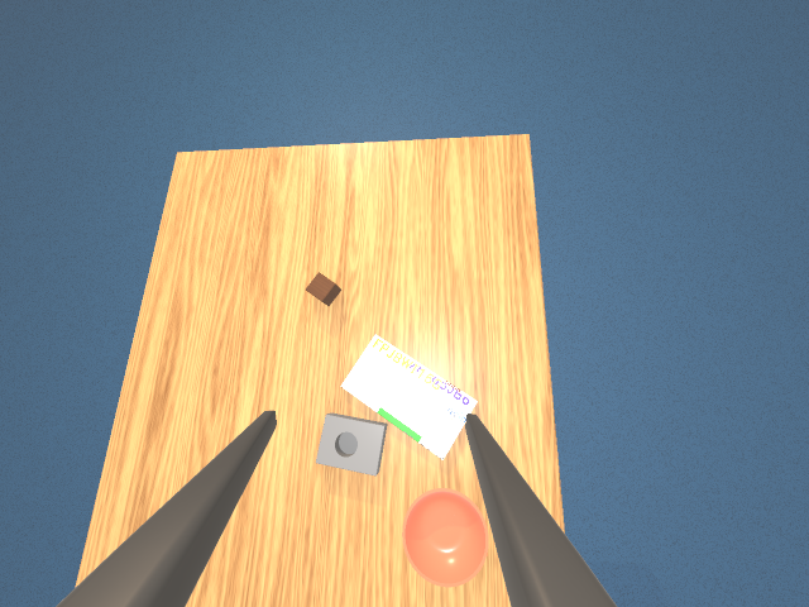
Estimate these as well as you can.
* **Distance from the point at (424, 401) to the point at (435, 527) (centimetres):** 13.0
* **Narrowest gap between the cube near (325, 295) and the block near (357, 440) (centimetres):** 13.2
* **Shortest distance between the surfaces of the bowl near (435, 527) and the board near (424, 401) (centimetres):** 2.7
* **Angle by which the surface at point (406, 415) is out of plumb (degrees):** 90
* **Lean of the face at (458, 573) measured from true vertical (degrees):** 29
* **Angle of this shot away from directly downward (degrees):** 15
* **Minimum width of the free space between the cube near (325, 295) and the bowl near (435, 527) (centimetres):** 24.0
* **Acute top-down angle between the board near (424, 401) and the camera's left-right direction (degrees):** 33
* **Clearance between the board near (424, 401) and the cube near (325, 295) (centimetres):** 7.5
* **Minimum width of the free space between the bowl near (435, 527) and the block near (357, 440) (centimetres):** 4.5
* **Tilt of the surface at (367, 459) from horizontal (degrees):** 0
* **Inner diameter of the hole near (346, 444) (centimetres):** 2.6
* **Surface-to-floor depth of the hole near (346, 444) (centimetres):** 1.5
